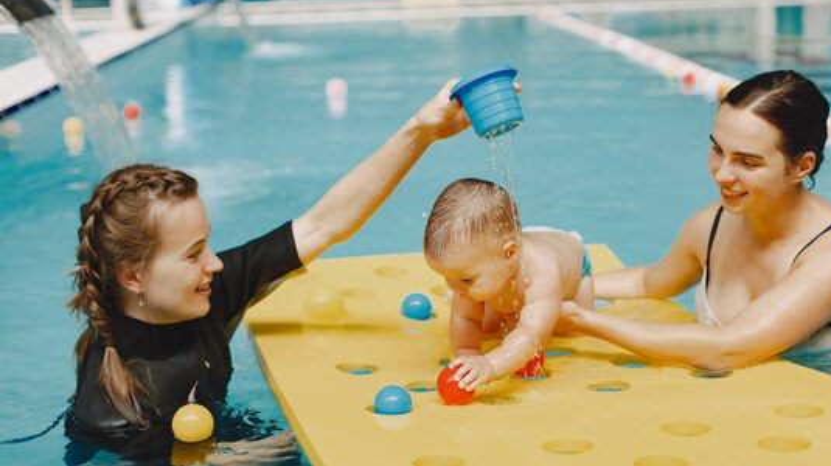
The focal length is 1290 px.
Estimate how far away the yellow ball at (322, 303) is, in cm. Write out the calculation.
Edge pixels: (304, 305), (345, 305)
Real size: about 12.9 cm
Apparent size = 345 - 304 = 41 px
Distance from the camera = focal length * real size / apparent size = 1290 * 12.9 / 41 = 405.9 cm
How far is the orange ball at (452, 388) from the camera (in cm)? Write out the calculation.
Edge pixels: (440, 370), (468, 404)
Real size: about 10.8 cm
Apparent size = sqrt((468 - 440)^2 + (404 - 370)^2) = 44 px
Distance from the camera = focal length * real size / apparent size = 1290 * 10.8 / 44 = 316.6 cm
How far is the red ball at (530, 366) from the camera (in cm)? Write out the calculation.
Edge pixels: (515, 377), (543, 351)
Real size: about 10.3 cm
Apparent size = sqrt((543 - 515)^2 + (377 - 351)^2) = 38 px
Distance from the camera = focal length * real size / apparent size = 1290 * 10.3 / 38 = 349.7 cm
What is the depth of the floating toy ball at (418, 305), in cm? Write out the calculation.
Edge pixels: (400, 307), (432, 307)
Real size: about 10.3 cm
Apparent size = 432 - 400 = 32 px
Distance from the camera = focal length * real size / apparent size = 1290 * 10.3 / 32 = 415.2 cm
